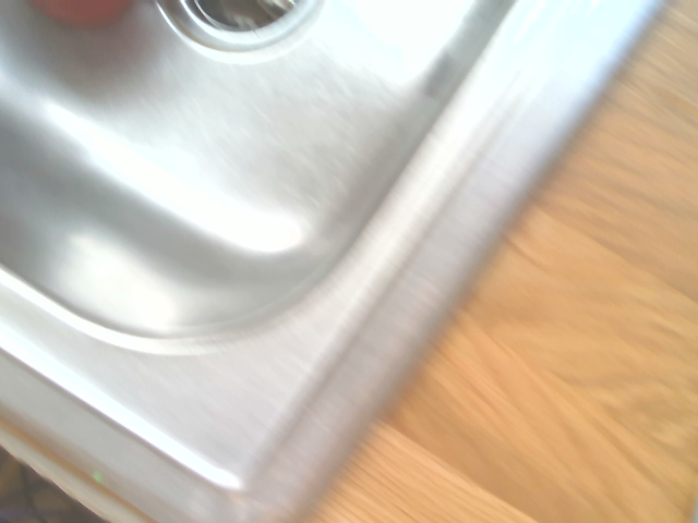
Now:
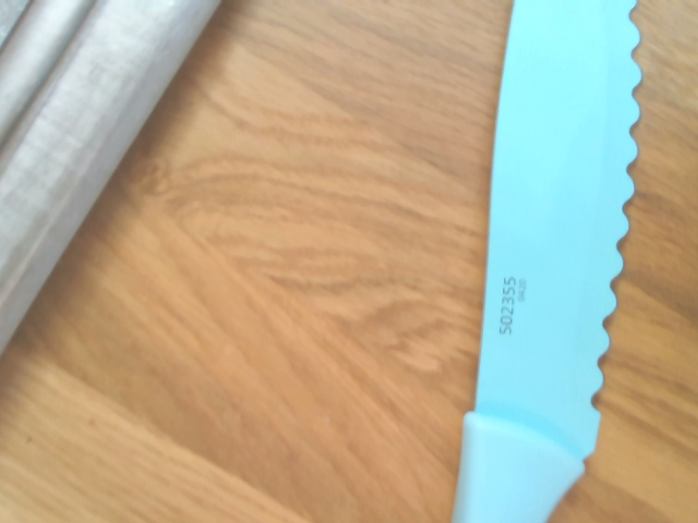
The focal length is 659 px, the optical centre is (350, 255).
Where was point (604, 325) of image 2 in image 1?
out of view
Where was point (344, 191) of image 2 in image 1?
[617, 313]
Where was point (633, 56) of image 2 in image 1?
out of view
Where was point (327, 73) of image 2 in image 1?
[606, 226]
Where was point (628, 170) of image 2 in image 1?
out of view
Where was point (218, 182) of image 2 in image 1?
[520, 305]
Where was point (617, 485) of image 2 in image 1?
out of view
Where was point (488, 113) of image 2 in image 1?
out of view
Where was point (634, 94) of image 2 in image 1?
out of view
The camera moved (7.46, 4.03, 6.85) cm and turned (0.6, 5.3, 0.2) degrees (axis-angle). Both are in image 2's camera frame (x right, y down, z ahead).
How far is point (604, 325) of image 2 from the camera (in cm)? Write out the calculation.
In image 1: out of view, so can't triangulate
Depth ≈ 17.6 cm
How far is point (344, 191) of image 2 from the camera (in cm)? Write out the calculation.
In image 1: (617, 313)
Lens distortion: small
Without the rotation = (617, 313) rotated by (-0.6, -5.3, -0.2) degrees = (549, 317)
Disparity in x = 549 - 344 = 205 px
Pixels from centre = 549 - 350 = 199 px
Depth = (focal length · move right - pixels from centre · move ahead) / disparity = (659 · 7.46 - 199 · 6.85) / 205 = (4916.14 - 1363.15) / 205 = 3552.99 / 205 = 17.3 cm
